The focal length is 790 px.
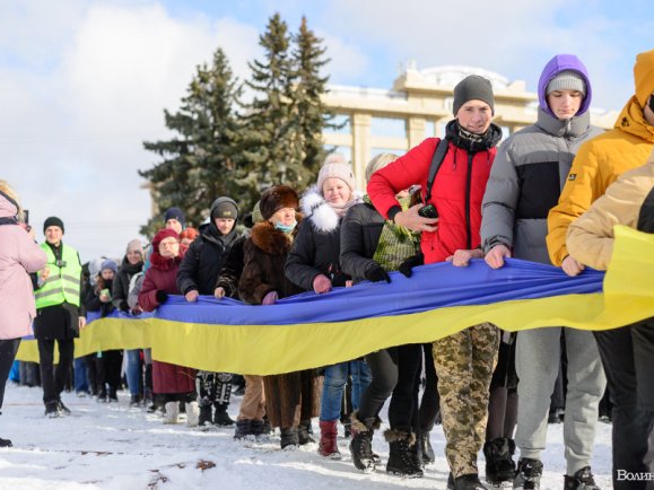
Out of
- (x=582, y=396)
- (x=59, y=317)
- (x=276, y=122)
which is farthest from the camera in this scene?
(x=276, y=122)

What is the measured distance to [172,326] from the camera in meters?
8.14

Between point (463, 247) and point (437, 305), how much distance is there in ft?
1.24

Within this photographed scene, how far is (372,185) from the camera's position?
5035mm

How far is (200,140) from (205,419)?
32.2 m

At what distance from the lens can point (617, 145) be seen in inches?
149

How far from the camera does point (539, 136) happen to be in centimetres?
432

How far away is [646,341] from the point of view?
3079 millimetres

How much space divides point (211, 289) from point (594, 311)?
16.3 ft

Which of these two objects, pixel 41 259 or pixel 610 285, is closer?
pixel 610 285

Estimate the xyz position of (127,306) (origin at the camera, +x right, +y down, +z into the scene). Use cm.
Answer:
(-268, 83, 1065)

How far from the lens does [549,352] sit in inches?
166

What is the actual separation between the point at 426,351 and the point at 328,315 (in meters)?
0.76

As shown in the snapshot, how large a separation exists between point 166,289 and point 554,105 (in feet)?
17.2

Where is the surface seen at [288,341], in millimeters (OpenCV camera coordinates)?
(-303, 762, 6248)

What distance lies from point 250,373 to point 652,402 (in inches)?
161

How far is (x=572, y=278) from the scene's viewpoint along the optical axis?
375cm

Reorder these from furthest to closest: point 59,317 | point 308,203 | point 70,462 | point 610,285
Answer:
point 59,317
point 308,203
point 70,462
point 610,285

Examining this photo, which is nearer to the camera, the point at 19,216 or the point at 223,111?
the point at 19,216

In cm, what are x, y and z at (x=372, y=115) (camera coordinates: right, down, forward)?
(329, -941, 5748)

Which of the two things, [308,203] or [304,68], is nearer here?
[308,203]

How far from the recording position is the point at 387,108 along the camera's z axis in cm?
5747

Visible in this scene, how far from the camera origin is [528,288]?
4046 millimetres
